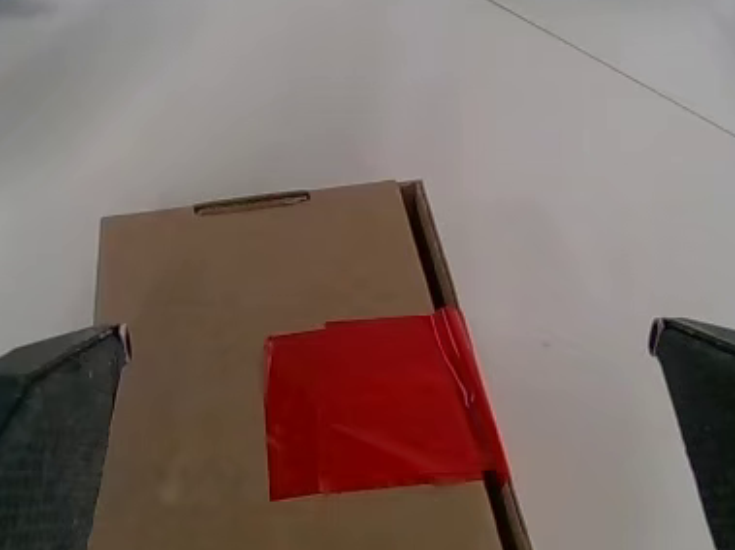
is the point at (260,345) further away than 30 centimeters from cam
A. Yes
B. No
B. No
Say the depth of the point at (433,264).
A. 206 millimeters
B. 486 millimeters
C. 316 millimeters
A. 206 millimeters
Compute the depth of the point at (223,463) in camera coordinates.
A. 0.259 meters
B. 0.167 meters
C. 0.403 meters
B. 0.167 meters
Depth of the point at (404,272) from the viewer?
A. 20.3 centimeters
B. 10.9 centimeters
A. 20.3 centimeters
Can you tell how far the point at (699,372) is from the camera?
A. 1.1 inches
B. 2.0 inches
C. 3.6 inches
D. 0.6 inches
C. 3.6 inches
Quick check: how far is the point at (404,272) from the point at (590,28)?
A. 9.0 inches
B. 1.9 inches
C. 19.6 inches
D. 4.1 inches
A. 9.0 inches
